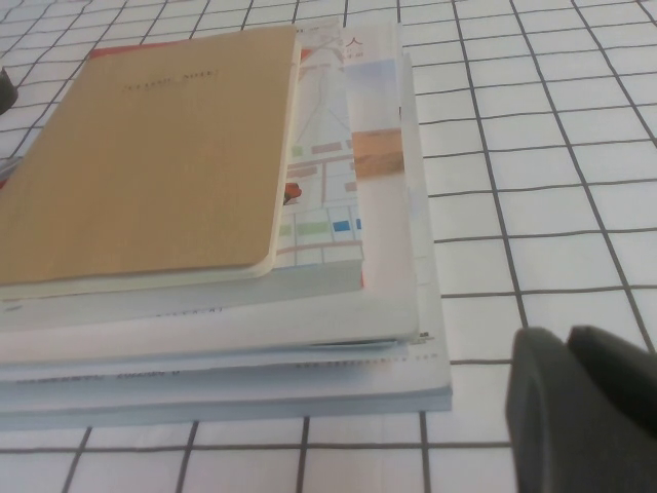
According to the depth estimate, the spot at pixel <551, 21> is 51.2 cm from the camera.
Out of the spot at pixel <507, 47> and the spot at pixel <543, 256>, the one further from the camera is the spot at pixel <507, 47>.
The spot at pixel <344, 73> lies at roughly 42.4 cm from the camera.
